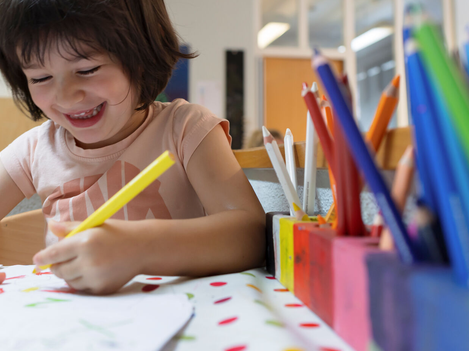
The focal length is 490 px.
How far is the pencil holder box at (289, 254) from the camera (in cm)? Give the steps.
Edges: (314, 220), (288, 289)
Real size across the view: about 6.4 cm
Size in pixels = sqrt((314 - 288)^2 + (289 - 220)^2) = 74 px
Distance from the camera = focal length * real size / size in pixels = 490 * 6.4 / 74 = 42.4 cm
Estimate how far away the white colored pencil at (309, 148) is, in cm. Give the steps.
Edges: (309, 87), (310, 214)
Real size across the view: about 12.3 cm
Size in pixels = sqrt((310 - 309)^2 + (214 - 87)^2) = 127 px
Distance from the camera = focal length * real size / size in pixels = 490 * 12.3 / 127 = 47.5 cm
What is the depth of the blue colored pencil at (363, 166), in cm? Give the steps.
Edges: (314, 50), (413, 263)
Real size across the view: about 12.1 cm
Size in pixels = sqrt((413 - 314)^2 + (263 - 50)^2) = 235 px
Distance from the camera = focal length * real size / size in pixels = 490 * 12.1 / 235 = 25.2 cm
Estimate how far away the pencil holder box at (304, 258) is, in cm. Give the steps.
Edges: (325, 223), (305, 304)
Real size across the view: about 6.4 cm
Size in pixels = sqrt((325 - 305)^2 + (304 - 223)^2) = 83 px
Distance from the camera = focal length * real size / size in pixels = 490 * 6.4 / 83 = 37.8 cm
